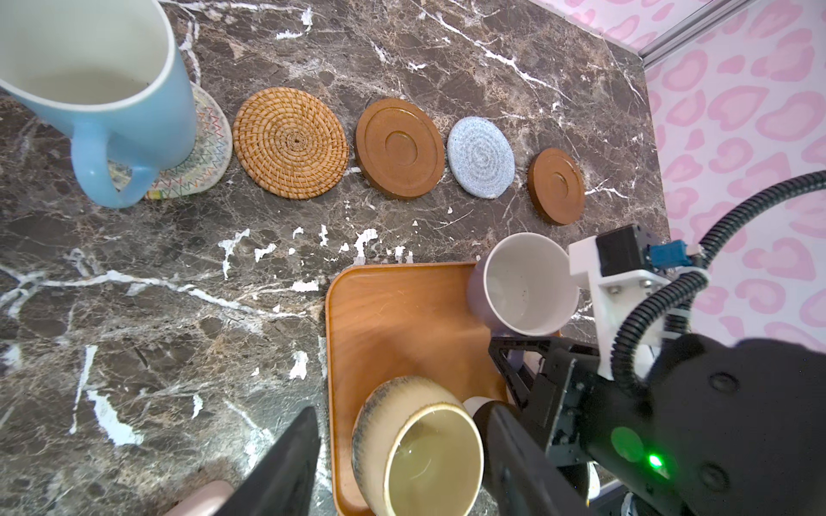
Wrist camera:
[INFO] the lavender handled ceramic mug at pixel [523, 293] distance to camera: 33.6 centimeters
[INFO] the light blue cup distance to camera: 19.8 centimeters
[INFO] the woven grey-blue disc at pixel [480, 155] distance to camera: 38.0 centimeters
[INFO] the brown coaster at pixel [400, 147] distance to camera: 33.2 centimeters
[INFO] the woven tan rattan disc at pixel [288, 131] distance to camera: 28.4 centimeters
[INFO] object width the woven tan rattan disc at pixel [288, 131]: 10.4 centimeters
